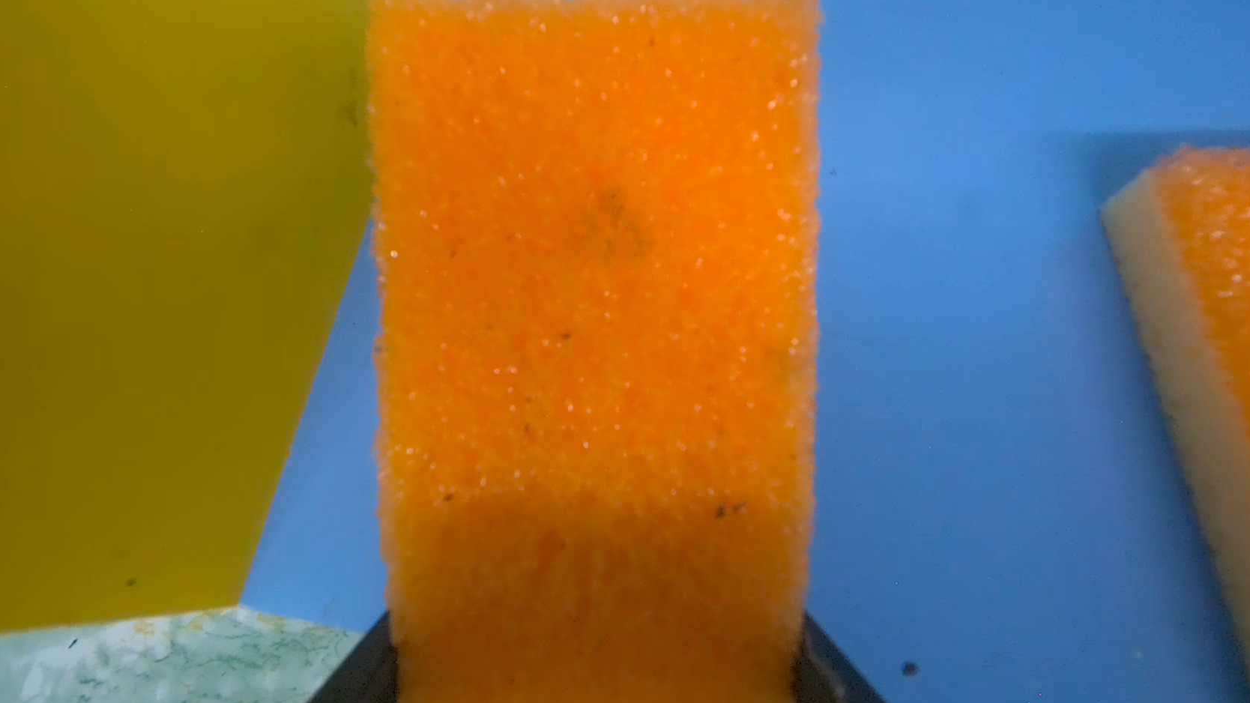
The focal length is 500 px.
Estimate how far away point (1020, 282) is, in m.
0.128
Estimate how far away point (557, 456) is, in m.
0.073
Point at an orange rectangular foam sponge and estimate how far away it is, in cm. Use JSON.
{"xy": [597, 157], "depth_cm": 7.0}
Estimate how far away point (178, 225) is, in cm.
10.1
